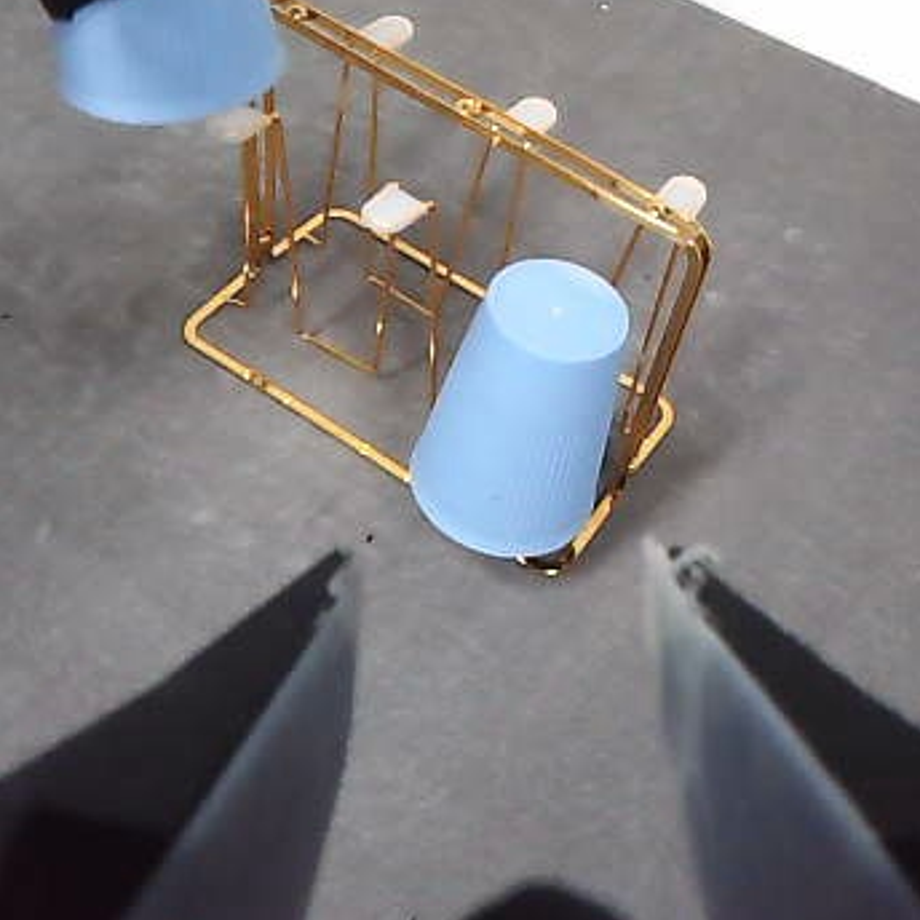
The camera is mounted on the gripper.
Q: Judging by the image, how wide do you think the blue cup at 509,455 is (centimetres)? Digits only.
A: 6.7
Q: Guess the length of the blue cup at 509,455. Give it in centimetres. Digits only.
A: 12.5
